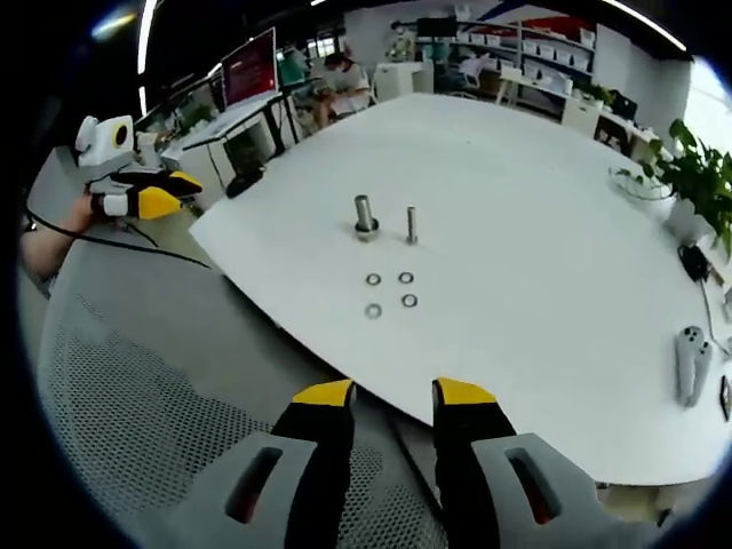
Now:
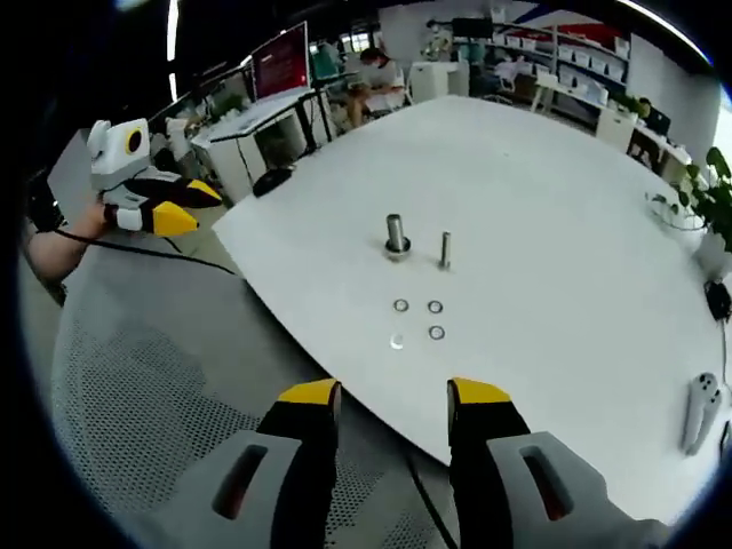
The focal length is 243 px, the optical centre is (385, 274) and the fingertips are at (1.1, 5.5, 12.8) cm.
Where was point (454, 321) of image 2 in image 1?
[426, 289]
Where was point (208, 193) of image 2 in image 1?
[190, 181]
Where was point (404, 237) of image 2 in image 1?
[372, 218]
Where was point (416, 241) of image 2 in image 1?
[384, 222]
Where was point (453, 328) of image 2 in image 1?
[425, 295]
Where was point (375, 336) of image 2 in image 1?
[350, 310]
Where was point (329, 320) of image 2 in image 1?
[305, 300]
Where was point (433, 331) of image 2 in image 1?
[406, 300]
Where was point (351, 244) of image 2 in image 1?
[321, 230]
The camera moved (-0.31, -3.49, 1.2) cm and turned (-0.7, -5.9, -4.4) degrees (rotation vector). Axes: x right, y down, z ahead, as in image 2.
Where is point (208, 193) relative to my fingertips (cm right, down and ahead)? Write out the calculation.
In image 1: (190, 181)
Lens distortion: too large to triangulate
Depth ≈ 19.7 cm
Right of the camera ≈ -18.7 cm
Down from the camera ≈ -8.6 cm
From the fingertips = (right, down, depth) − fingertips = (-18.7, -8.6, 19.7) − (1.1, 5.5, 12.8) = (-19.8, -14.1, 6.9) cm
Between the fingers? no
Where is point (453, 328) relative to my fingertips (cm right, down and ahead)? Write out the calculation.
In image 1: (425, 295)
Lens distortion: too large to triangulate
Depth ≈ 26.4 cm
Right of the camera ≈ 7.8 cm
Down from the camera ≈ 6.1 cm
From the fingertips = (right, down, depth) − fingertips = (7.8, 6.1, 26.4) − (1.1, 5.5, 12.8) = (6.7, 0.6, 13.6) cm
Between the fingers? no
